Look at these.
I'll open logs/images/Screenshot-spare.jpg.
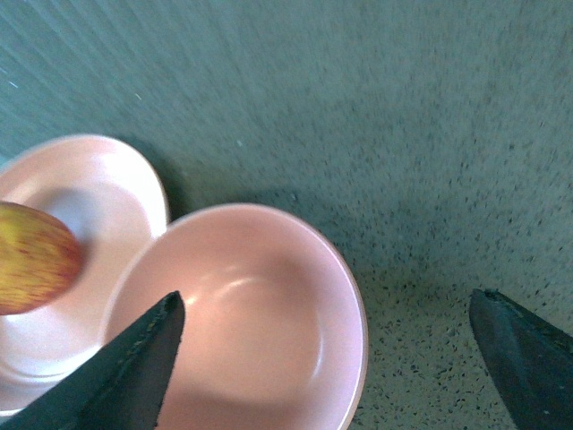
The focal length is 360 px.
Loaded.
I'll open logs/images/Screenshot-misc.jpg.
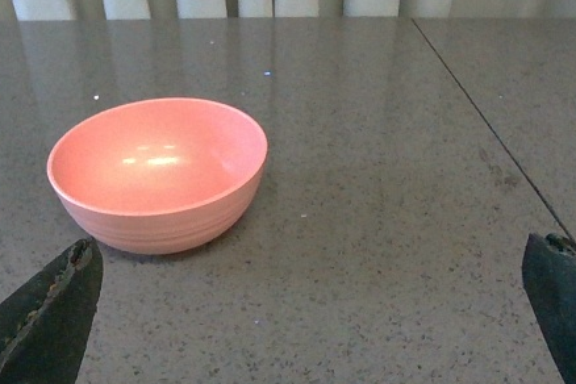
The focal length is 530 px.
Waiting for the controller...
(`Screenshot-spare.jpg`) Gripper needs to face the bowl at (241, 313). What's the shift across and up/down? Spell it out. Left thirty-seven millimetres and down ninety-eight millimetres.
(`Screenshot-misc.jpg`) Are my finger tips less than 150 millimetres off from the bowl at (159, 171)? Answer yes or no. No.
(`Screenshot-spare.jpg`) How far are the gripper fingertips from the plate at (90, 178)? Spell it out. Two hundred seventy-one millimetres.
